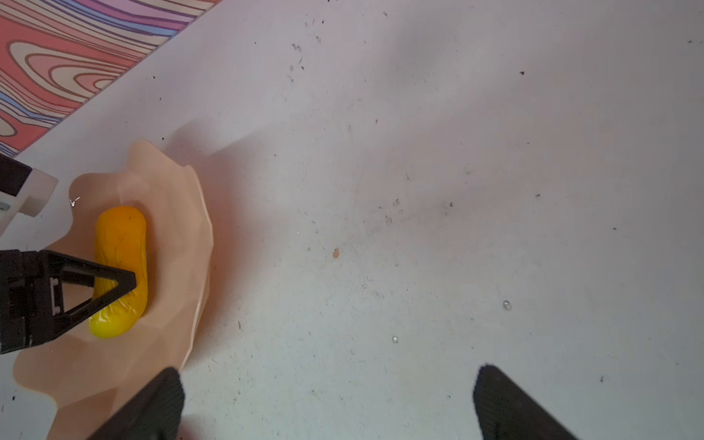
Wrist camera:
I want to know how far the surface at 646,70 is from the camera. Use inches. 8.8 inches or so.
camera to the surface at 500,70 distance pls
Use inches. The depth is 10.1 inches.
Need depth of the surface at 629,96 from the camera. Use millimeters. I'd estimate 222 millimeters.
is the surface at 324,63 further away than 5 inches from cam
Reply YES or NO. YES
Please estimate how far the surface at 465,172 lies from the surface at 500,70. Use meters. Best guess: 0.084 meters.
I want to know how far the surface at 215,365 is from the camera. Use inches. Approximately 11.2 inches.
